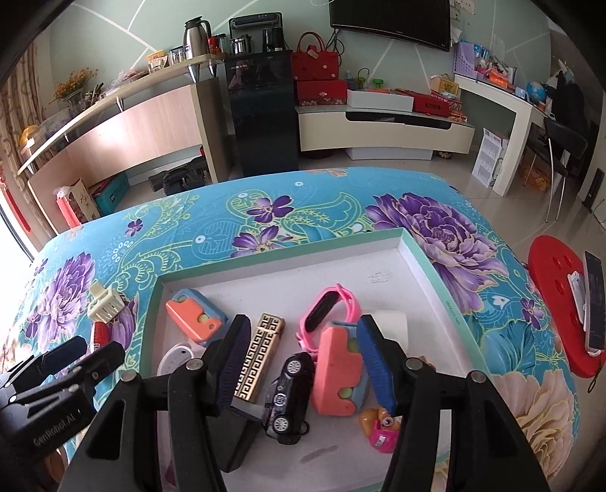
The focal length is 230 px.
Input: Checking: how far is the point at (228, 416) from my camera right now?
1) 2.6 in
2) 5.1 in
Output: 2
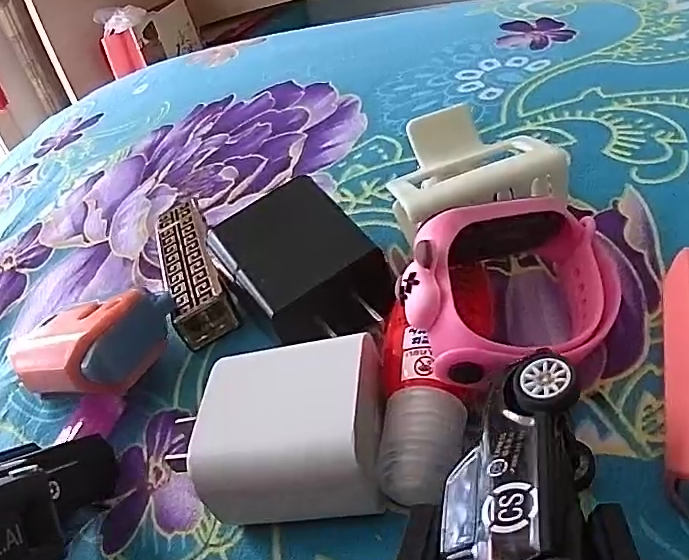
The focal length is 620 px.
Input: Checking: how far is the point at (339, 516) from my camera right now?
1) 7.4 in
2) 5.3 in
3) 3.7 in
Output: 2
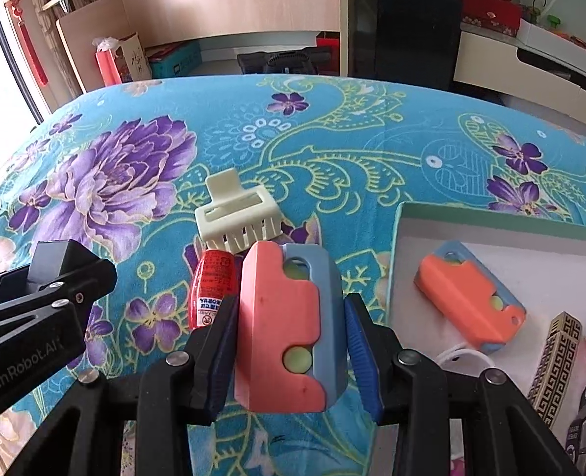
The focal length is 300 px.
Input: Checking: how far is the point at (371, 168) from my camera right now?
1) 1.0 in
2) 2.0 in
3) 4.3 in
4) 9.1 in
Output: 4
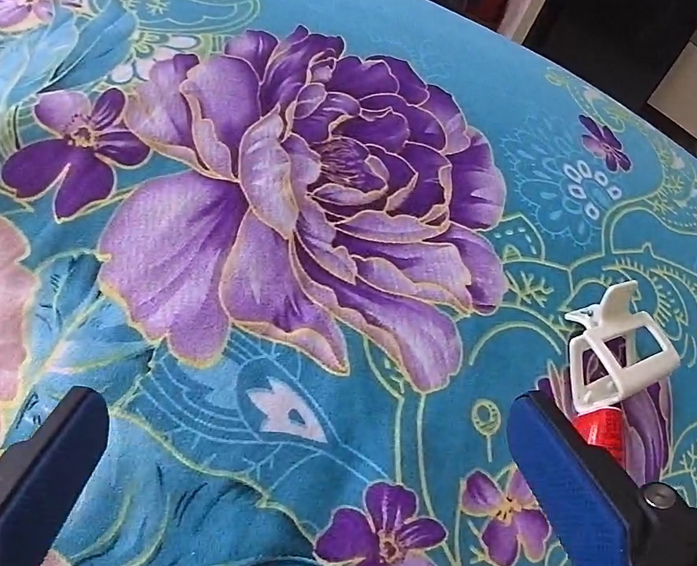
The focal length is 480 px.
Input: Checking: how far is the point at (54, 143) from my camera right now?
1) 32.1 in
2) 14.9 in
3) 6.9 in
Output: 3
